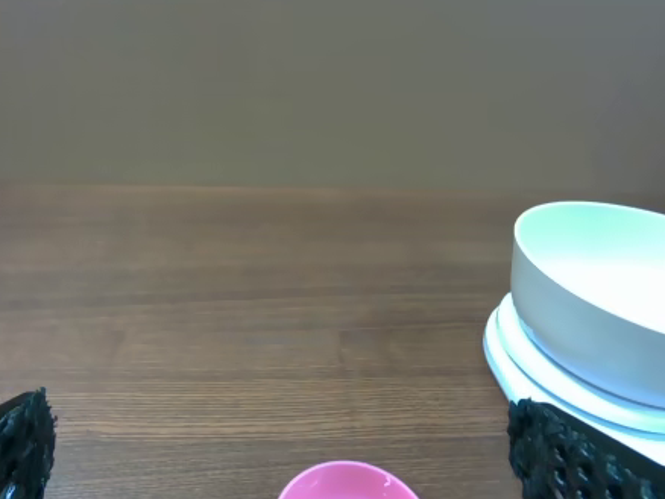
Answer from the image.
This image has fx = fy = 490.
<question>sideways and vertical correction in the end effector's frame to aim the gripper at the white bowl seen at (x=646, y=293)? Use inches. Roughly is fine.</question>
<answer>10 in to the right, 4 in down.</answer>
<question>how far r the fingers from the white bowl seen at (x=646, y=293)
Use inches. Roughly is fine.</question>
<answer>14 in.</answer>
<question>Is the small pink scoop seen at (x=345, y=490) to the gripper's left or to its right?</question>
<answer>Right.</answer>
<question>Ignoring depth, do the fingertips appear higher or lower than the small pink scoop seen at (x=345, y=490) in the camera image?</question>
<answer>Higher.</answer>
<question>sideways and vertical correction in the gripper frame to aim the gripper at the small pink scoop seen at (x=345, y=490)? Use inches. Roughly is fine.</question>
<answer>1 in to the right, 6 in down.</answer>
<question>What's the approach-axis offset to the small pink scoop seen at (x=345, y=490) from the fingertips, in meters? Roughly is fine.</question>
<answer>0.09 m.</answer>
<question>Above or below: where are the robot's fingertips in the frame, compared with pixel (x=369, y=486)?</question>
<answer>Above.</answer>
